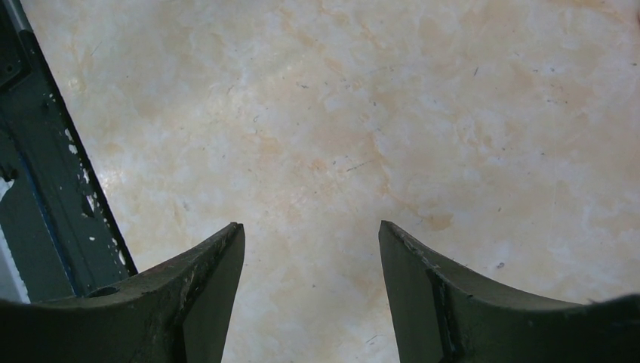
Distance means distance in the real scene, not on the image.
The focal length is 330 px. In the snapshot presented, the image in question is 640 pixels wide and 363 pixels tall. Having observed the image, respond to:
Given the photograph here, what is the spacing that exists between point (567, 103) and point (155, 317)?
1.002ft

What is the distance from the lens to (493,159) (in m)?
0.261

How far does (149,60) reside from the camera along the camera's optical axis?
1.057 ft

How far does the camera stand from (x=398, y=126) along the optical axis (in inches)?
10.85

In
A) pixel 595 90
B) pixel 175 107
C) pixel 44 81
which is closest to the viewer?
pixel 595 90

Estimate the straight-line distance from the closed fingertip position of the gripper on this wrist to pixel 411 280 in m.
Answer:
0.059

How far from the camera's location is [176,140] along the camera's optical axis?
1.033ft

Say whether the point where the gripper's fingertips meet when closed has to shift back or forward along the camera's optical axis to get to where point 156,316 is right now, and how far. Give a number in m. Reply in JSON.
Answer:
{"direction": "back", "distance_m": 0.081}

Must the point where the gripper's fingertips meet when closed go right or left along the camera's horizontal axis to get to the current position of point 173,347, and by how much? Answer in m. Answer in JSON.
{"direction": "left", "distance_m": 0.031}

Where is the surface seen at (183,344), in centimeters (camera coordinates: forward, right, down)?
(8.1, -3.4, 4.0)

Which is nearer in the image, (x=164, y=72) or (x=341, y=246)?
(x=341, y=246)

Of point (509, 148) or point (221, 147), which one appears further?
point (221, 147)

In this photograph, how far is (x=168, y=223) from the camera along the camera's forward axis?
0.315 metres

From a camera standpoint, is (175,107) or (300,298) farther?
(175,107)

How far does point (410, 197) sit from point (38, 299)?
0.386 m

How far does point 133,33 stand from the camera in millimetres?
326

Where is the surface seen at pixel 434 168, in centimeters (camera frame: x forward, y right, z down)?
(26.9, 9.4, -1.3)

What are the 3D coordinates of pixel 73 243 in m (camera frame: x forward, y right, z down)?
(0.332, -0.254, 0.061)

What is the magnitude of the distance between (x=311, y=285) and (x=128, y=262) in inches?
7.33

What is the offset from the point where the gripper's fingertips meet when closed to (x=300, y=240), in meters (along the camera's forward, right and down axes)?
(0.141, -0.014, 0.029)

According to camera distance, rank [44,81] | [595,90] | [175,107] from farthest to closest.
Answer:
[44,81] > [175,107] > [595,90]

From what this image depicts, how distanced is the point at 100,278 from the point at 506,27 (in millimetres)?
438

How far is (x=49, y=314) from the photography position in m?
0.042

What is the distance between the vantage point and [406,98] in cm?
27.5

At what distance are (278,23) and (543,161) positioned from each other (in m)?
0.253

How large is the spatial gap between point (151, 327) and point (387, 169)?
0.233 metres

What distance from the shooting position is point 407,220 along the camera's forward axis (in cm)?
27.3
